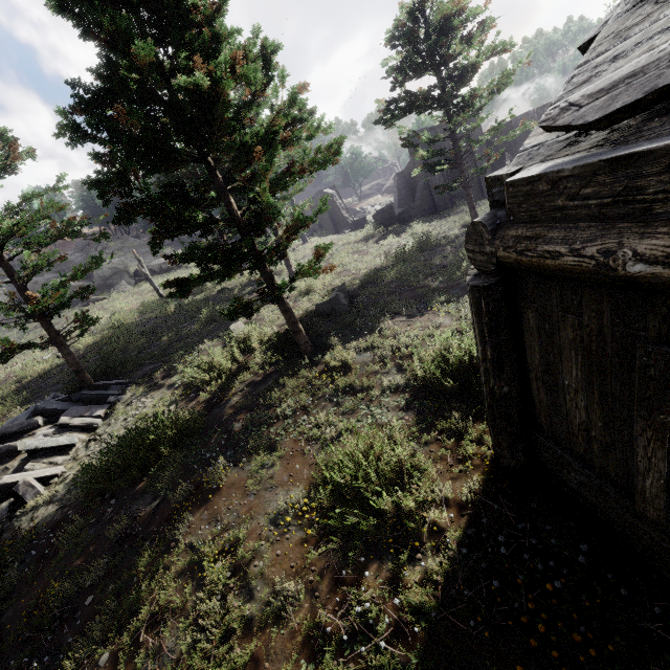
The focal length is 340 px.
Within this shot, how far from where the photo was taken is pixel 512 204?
2973 mm

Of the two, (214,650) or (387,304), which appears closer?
(214,650)

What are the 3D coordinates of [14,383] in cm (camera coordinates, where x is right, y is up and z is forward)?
(-1693, -257, 1767)

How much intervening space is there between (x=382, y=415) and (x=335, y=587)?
3008mm

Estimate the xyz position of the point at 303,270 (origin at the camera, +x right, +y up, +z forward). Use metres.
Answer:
(-0.79, 1.59, 8.26)

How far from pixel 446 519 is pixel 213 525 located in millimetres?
3465

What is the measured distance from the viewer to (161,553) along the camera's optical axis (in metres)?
5.10

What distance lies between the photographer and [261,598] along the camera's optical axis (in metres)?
3.94

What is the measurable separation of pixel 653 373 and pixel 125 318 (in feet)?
85.5

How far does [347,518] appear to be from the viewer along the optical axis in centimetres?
439

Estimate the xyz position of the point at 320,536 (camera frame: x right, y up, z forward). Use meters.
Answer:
(-0.19, -2.65, 4.40)

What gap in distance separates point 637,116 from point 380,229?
22603mm

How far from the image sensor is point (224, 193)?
7973 millimetres

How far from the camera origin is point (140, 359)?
1387cm

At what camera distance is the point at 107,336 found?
19062 millimetres

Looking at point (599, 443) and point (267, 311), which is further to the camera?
point (267, 311)

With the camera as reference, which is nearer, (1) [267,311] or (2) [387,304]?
(2) [387,304]

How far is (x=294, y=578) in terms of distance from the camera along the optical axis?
13.2 ft

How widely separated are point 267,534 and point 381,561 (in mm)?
1645

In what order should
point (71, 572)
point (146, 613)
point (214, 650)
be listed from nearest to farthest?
1. point (214, 650)
2. point (146, 613)
3. point (71, 572)

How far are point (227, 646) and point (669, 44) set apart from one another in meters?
6.30

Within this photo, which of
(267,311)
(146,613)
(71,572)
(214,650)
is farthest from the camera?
(267,311)

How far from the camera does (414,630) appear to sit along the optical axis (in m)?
3.27
